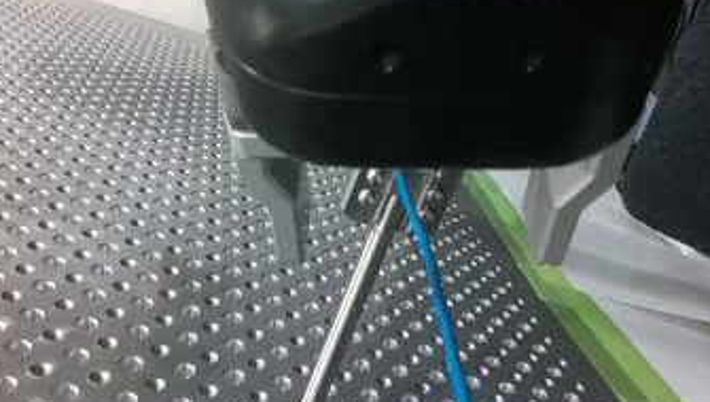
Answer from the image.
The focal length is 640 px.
### Determine the additional camera distance of pixel (111, 155) over the thin upright post at (395, 193).
8.6 inches behind.

### From the thin upright post at (395, 193), how far is pixel (111, 155)?
My estimate is 10.8 inches.

### Please tell me the depth of pixel (219, 187) as seen from the camera.
Depth: 16.5 inches.

### When you look at this picture and think about how far things are from the camera, which would you say is nearer, pixel (655, 248) or pixel (437, 343)?
I'd say pixel (437, 343).

